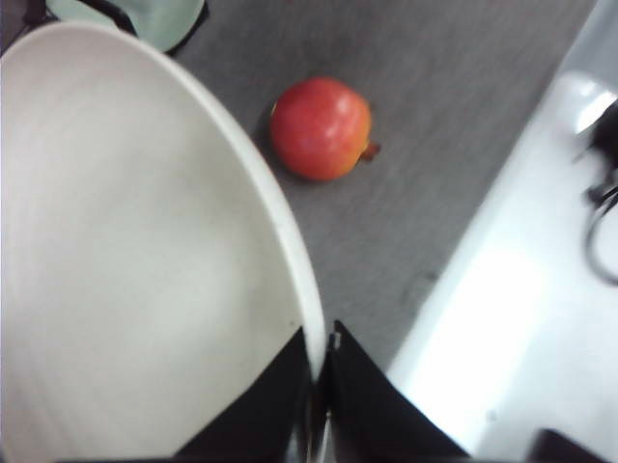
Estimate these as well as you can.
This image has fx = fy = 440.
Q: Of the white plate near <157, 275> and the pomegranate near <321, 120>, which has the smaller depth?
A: The white plate
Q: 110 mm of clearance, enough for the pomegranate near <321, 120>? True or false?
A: True
